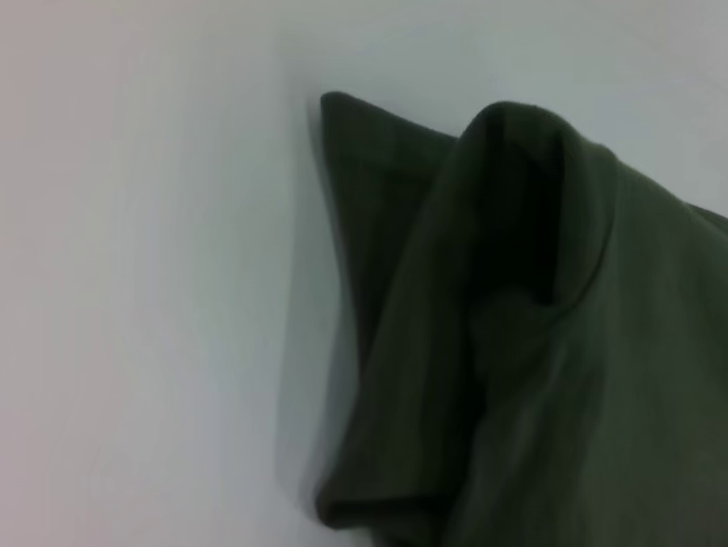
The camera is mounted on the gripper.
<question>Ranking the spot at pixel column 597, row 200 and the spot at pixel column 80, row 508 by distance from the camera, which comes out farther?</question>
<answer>That would be the spot at pixel column 597, row 200.</answer>
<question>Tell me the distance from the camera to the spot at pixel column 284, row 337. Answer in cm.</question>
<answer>Roughly 19.7cm.</answer>
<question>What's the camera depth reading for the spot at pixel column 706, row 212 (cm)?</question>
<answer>Somewhere near 34.7cm.</answer>
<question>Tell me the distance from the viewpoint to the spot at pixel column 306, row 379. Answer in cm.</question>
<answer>Its depth is about 19.6cm.</answer>
